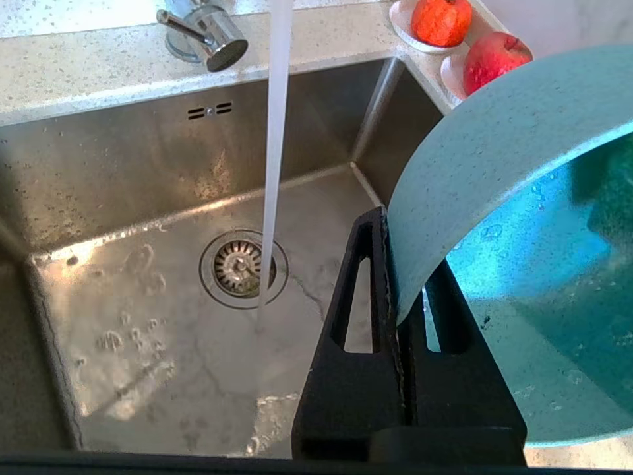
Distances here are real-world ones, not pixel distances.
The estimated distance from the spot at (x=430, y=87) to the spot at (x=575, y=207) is 17 inches.
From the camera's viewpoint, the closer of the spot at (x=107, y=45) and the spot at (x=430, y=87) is the spot at (x=107, y=45).
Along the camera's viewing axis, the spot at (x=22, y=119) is 16 inches out.
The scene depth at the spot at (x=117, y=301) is 21 inches.
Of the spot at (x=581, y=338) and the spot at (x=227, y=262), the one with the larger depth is the spot at (x=227, y=262).
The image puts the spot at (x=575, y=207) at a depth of 6 inches.
